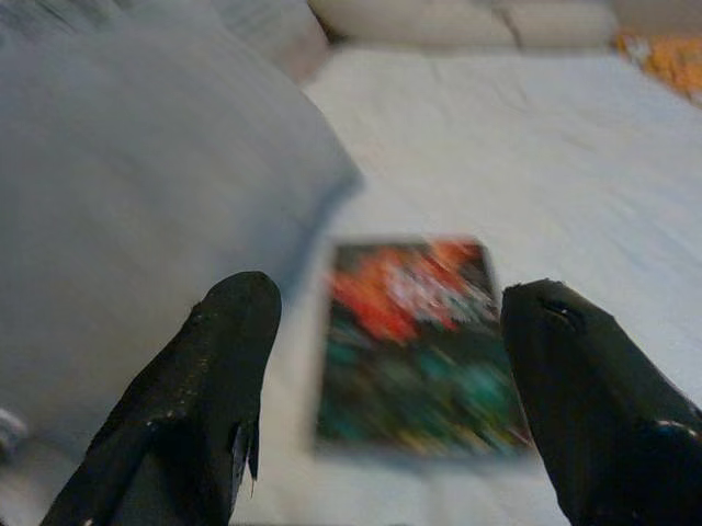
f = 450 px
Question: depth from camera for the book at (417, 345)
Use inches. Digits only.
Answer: 13.6

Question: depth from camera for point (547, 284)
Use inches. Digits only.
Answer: 3.5

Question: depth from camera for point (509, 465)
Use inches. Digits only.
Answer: 11.3

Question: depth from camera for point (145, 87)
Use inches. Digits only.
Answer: 11.8

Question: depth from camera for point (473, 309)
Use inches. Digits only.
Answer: 14.8

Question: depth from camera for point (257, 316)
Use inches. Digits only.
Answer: 3.5

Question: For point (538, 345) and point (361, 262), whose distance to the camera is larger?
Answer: point (361, 262)

